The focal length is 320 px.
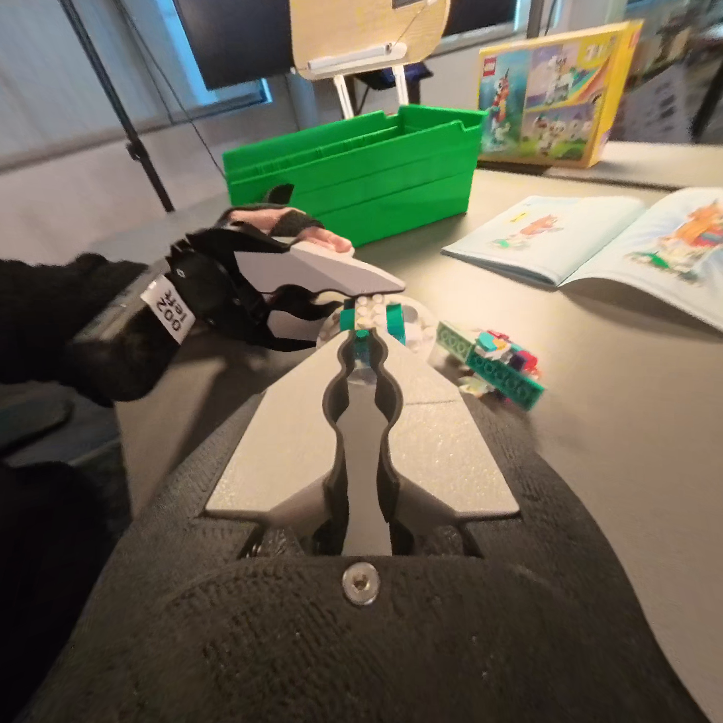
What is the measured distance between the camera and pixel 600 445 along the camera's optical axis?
0.555ft

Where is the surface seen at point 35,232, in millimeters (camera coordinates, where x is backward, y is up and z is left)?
(-2084, 834, 2104)

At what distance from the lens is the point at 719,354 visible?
196mm

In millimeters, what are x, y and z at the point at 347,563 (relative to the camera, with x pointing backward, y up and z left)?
(-53, -33, 2)

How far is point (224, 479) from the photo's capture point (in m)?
0.071

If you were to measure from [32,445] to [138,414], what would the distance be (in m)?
0.272

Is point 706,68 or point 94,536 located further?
point 706,68

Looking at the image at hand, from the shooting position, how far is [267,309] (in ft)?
0.749

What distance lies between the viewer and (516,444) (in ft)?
0.258

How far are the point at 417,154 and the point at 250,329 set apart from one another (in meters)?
0.262

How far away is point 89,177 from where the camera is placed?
2.105 metres

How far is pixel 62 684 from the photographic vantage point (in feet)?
0.145

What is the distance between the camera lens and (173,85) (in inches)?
85.44

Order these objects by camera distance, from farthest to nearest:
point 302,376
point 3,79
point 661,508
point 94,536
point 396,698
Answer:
point 3,79
point 94,536
point 661,508
point 302,376
point 396,698

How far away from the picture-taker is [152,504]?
66 millimetres

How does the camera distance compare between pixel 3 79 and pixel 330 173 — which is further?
pixel 3 79

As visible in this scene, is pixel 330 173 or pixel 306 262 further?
pixel 330 173

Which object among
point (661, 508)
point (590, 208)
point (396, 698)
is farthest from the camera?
point (590, 208)

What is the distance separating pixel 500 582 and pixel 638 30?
2.001ft

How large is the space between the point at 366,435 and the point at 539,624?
0.512 ft

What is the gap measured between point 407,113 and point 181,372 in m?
0.474

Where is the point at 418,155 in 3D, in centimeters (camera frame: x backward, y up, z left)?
(-33.9, 21.8, -6.1)

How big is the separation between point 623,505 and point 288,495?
163 mm
